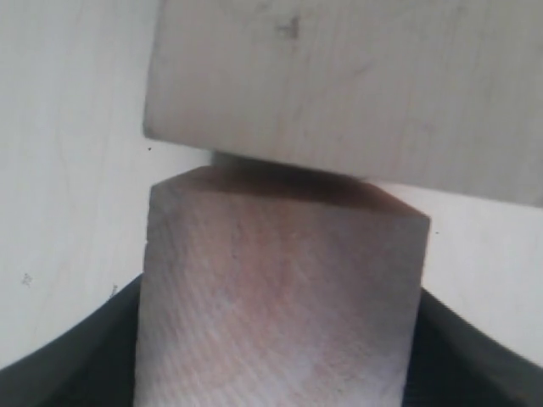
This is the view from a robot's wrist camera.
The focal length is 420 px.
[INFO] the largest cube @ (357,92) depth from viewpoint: 7.7 cm
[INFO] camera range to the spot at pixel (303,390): 8.5 cm
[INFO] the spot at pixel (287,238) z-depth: 8.1 cm
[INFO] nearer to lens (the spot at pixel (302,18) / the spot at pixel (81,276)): the spot at pixel (302,18)
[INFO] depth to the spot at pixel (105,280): 16.2 cm
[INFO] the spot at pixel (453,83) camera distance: 7.6 cm
